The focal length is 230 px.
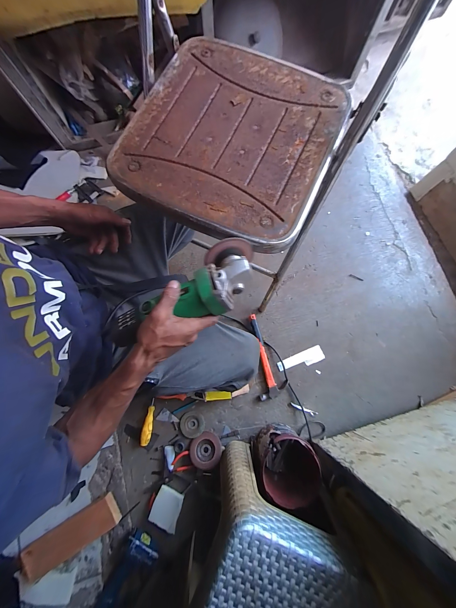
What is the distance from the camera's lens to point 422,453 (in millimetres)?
461

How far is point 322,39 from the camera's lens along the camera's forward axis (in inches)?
35.01

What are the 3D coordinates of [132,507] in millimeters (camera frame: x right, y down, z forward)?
(-277, 588, 659)

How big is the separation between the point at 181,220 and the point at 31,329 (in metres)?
0.268

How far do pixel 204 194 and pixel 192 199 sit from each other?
0.077 ft

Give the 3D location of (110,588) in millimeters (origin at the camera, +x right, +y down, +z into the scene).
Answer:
(-311, 754, 603)

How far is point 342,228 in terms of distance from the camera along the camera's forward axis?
2.758ft

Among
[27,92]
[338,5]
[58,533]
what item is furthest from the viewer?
[338,5]

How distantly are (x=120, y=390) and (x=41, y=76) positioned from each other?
1055mm

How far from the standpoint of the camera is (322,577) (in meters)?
0.384

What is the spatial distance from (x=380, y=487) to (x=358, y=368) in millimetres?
373

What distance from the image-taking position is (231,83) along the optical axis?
44.0cm

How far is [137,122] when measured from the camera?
41.5 cm

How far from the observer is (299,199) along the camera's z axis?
390mm

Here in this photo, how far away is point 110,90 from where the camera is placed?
0.798 meters

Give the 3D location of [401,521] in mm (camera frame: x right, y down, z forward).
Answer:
(256, 320, 335)

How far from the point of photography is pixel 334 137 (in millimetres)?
415

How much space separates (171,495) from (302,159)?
0.894 metres

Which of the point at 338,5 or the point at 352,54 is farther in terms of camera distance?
the point at 352,54

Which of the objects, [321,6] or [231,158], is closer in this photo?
[231,158]

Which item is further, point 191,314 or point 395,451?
point 395,451

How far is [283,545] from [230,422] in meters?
0.326

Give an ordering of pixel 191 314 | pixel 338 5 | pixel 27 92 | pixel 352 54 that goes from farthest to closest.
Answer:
pixel 352 54, pixel 338 5, pixel 27 92, pixel 191 314
